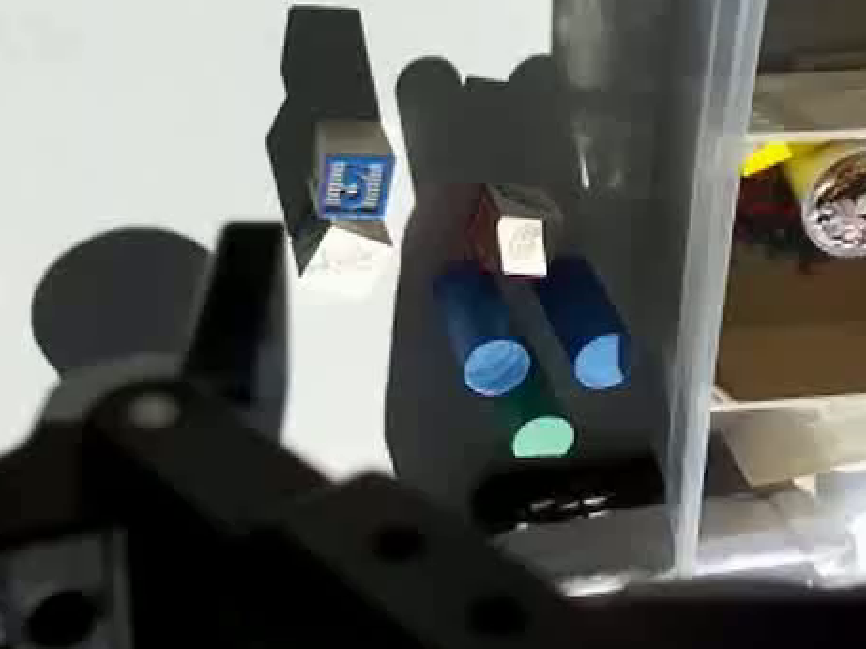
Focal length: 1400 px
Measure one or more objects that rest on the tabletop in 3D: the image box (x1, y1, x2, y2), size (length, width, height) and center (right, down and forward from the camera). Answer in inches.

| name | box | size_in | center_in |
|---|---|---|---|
| blue cylinder | [433, 260, 532, 397] | [1.2, 1.1, 2.4] | [0.7, -0.1, 24.5] |
| green cylinder | [490, 365, 574, 460] | [1.1, 1.0, 2.4] | [1.6, 1.1, 25.7] |
| blue cylinder | [534, 256, 628, 391] | [1.3, 1.0, 2.4] | [2.5, -0.2, 24.9] |

